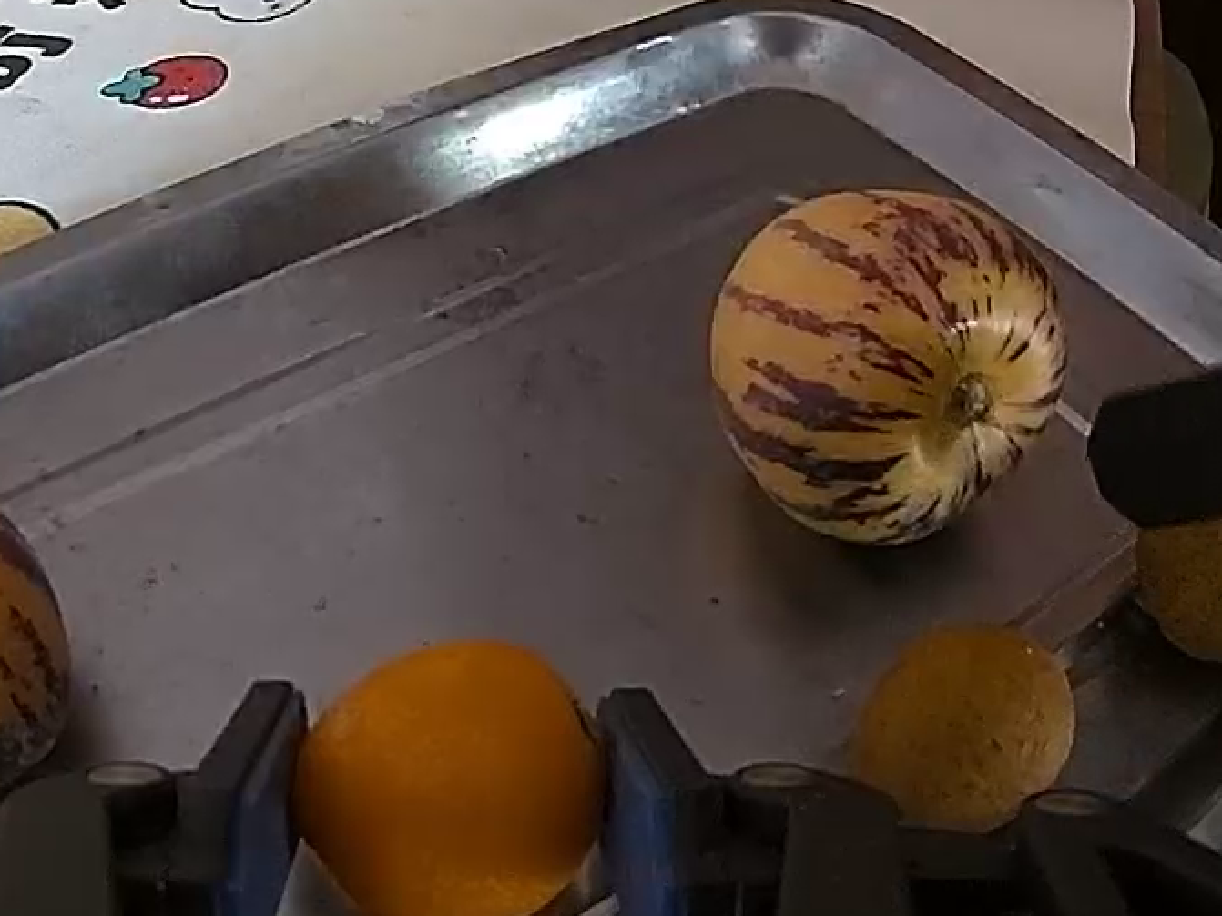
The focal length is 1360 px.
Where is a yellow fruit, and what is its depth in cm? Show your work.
Position in the image: (447, 787)
Opposite edges: (335, 880), (572, 702)
Size in the image = √((572 - 335)² + (880 - 702)²) = 296 px
True size ≈ 3.1 cm
Depth = focal length · true size / size in the image = 1360 · 3.1 / 296 = 14.2 cm
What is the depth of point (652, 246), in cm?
25.8
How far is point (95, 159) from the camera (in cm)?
30.9
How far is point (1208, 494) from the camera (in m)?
0.143
